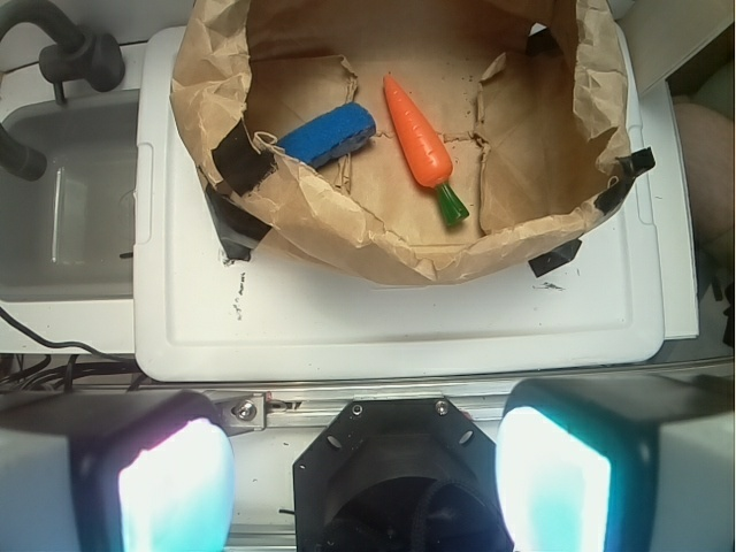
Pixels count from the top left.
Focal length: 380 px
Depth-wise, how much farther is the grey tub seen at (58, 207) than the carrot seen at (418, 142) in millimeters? 76 millimeters
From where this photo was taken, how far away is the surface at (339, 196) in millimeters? 174 millimeters
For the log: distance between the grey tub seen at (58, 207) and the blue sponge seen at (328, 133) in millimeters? 284 millimeters
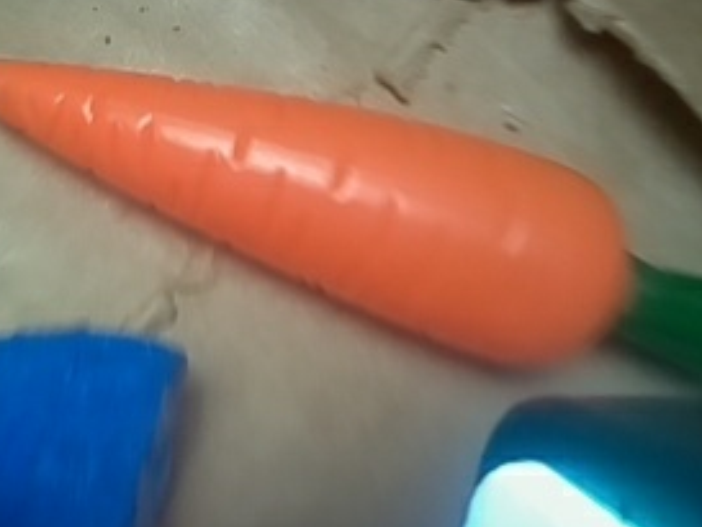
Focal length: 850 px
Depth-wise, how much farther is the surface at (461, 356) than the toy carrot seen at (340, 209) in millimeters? 21 millimeters
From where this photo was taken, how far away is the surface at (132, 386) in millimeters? 99 millimeters
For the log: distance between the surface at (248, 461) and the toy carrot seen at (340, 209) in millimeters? 40 millimeters
